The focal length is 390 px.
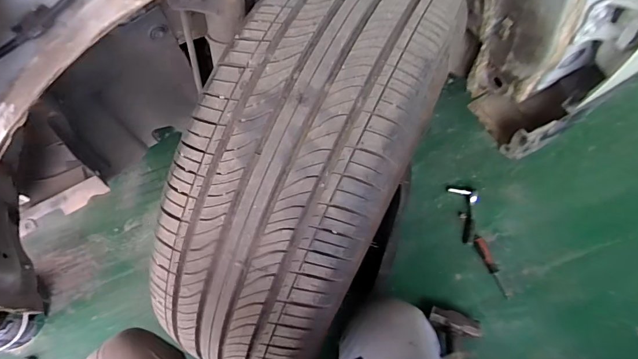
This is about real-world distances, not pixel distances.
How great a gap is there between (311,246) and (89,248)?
827 millimetres

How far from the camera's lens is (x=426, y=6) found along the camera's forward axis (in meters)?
0.396

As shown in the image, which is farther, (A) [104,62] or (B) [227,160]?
(A) [104,62]

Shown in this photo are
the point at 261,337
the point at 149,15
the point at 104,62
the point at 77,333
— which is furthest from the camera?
the point at 77,333

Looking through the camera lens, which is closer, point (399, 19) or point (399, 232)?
point (399, 19)

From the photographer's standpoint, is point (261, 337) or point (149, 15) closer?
point (261, 337)

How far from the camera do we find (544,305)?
0.881 meters

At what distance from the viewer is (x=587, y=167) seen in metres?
1.028

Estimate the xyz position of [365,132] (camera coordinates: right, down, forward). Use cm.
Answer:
(4.0, -4.1, 33.9)

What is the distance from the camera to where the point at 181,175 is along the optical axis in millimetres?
365

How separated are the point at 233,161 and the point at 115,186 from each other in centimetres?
73.5

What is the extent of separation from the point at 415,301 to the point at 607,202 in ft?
1.989

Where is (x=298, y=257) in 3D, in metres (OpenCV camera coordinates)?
(-0.019, 0.070, 0.345)

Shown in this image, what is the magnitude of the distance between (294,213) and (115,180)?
77.8cm

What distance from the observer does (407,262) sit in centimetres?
90.3

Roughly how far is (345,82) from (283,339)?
25.3cm

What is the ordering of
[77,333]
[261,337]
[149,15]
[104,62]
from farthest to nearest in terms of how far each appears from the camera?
1. [77,333]
2. [104,62]
3. [149,15]
4. [261,337]

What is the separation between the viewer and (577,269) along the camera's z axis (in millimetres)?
1214

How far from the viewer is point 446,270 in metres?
0.892

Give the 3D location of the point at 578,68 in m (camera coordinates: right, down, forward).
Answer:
(0.439, -0.187, 0.673)

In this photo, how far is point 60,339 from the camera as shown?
2.837ft

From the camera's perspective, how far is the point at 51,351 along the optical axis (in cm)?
85.4

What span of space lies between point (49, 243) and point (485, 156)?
3.708 ft
